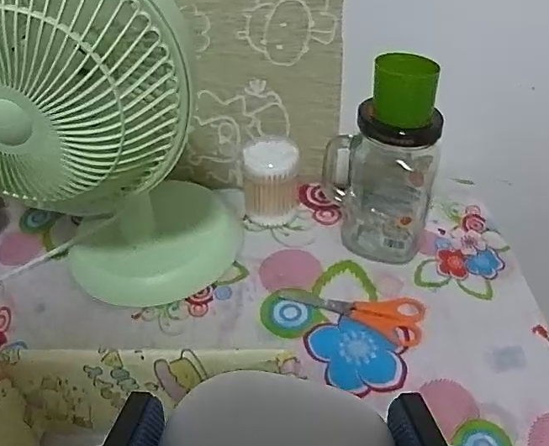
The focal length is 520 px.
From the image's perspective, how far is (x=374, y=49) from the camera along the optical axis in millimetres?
497

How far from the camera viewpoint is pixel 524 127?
55.8 centimetres

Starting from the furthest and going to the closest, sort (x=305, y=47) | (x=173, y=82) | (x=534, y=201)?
1. (x=534, y=201)
2. (x=305, y=47)
3. (x=173, y=82)

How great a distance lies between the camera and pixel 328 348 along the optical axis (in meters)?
0.400

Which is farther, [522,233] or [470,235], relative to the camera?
[522,233]

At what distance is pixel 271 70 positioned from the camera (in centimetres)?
50.6

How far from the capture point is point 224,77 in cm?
50.6

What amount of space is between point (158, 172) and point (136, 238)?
5.68 inches

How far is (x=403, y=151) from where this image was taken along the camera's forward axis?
398mm

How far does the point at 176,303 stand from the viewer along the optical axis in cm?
44.2

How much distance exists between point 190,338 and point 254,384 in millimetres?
314

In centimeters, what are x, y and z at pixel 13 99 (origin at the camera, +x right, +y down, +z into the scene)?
(-14.9, -7.4, 26.7)

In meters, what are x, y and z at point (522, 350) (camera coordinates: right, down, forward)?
(0.209, 0.103, 0.390)

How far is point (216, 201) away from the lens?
1.706 ft

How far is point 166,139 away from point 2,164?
0.111 metres

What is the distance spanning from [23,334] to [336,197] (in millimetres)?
341

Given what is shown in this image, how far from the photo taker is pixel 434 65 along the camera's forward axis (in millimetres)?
386

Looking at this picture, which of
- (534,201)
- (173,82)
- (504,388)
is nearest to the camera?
(173,82)

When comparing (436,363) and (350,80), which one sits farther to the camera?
(350,80)

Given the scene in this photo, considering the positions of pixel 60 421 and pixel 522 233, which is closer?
pixel 60 421

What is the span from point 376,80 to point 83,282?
0.313 meters

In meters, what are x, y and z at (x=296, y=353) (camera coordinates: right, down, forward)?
(0.017, 0.102, 0.398)

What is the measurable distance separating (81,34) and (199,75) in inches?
10.23
